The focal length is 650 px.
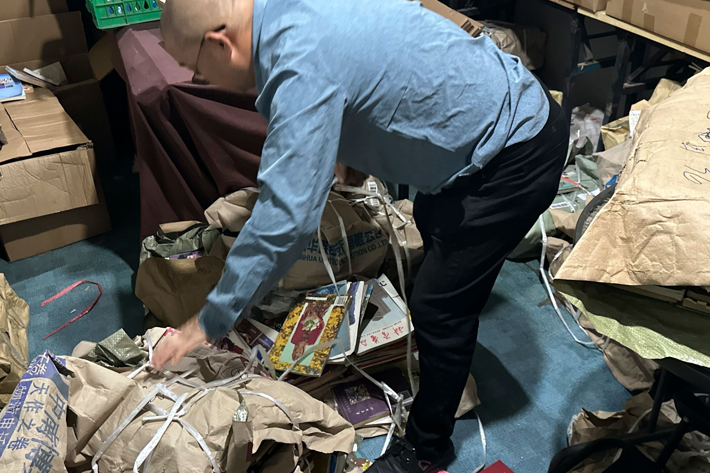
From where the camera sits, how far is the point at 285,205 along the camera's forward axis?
112cm

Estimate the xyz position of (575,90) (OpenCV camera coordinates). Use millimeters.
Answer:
(1063, -710, 3167)

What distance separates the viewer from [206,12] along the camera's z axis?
46.9 inches

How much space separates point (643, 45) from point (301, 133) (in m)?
1.91

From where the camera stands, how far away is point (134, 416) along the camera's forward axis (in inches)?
46.0

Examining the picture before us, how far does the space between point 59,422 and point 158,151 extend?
118cm

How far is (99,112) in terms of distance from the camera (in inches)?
120

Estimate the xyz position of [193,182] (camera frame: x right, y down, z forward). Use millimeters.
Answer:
(-545, -184, 2183)

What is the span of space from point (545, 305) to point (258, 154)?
111cm

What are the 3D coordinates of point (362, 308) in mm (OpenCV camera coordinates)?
(19, 194, 1759)

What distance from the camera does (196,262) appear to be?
1.93 m

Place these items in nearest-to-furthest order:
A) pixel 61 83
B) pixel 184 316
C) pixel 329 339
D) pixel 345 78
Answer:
pixel 345 78 → pixel 329 339 → pixel 184 316 → pixel 61 83

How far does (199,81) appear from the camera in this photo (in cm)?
204

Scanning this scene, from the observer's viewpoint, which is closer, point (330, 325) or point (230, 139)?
point (330, 325)

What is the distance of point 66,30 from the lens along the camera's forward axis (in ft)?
10.1

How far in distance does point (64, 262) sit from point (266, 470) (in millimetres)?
1627

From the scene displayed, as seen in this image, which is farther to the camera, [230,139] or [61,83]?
[61,83]

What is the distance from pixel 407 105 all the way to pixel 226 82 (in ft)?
1.21

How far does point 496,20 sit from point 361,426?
2302 mm

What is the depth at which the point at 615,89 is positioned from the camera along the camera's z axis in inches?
101

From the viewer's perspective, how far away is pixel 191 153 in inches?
84.3

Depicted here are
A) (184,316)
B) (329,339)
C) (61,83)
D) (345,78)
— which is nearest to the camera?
(345,78)

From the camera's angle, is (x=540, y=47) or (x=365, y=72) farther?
(x=540, y=47)
